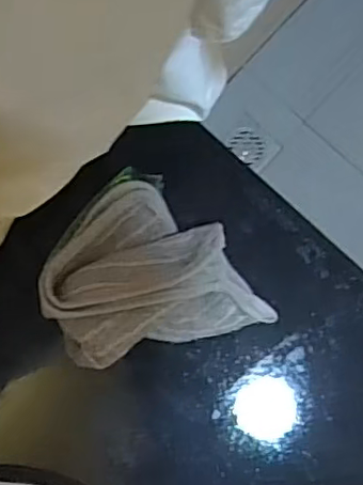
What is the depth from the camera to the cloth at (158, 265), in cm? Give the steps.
Edges: (39, 277), (276, 318)
True size across the view: about 15.1 cm
Size in pixels = sqrt((276 - 39)^2 + (318 - 277)^2) = 241 px
Focal length: about 630 px
Distance = focal length * true size / size in pixels = 630 * 15.1 / 241 = 39.5 cm
